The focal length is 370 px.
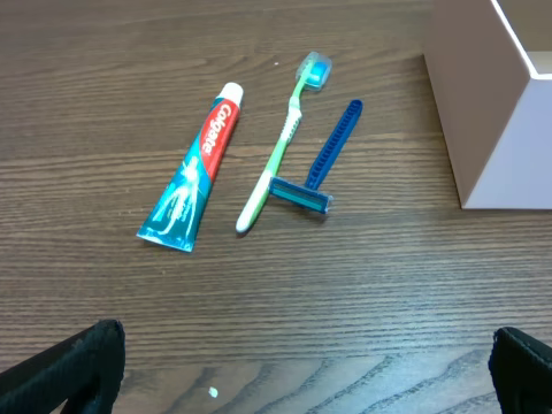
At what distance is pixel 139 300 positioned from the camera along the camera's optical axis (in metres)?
0.223

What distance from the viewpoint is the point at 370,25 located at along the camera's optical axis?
37.7 cm

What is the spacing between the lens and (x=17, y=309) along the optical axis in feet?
0.748

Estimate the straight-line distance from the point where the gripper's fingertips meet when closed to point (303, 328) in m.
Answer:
0.113

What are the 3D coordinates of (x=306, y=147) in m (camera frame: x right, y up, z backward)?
(0.024, 0.045, -0.283)

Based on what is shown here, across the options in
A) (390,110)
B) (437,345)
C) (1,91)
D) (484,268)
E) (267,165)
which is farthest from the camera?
(1,91)

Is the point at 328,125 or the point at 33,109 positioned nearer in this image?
the point at 328,125

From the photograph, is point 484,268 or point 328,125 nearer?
point 484,268

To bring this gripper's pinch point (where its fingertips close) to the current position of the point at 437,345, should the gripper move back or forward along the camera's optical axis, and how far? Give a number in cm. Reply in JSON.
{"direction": "forward", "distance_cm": 9.5}

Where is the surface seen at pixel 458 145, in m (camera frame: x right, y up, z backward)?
(0.124, 0.042, -0.243)

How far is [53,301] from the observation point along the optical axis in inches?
8.99

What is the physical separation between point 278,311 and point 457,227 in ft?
0.409

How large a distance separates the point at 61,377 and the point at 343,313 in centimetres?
15.4

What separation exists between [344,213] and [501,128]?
0.345 ft

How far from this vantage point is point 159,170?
0.283 meters

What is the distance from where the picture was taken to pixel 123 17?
16.70 inches

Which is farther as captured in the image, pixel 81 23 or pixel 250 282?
pixel 81 23

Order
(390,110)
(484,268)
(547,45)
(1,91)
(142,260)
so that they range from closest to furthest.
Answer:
(484,268)
(142,260)
(390,110)
(547,45)
(1,91)

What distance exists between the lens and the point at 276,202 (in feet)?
0.837

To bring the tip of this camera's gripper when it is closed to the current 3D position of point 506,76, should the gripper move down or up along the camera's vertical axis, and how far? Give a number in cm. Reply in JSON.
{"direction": "up", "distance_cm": 10.0}

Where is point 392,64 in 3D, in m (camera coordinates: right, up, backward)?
(0.108, 0.131, -0.335)

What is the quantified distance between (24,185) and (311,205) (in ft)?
0.688

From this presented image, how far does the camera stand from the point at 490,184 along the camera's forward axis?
0.215m

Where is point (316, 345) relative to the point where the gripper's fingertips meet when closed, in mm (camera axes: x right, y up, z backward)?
(14, -40, -102)

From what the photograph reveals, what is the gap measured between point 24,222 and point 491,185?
30.5cm

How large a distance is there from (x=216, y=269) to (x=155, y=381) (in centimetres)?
6.7

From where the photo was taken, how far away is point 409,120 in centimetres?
29.0
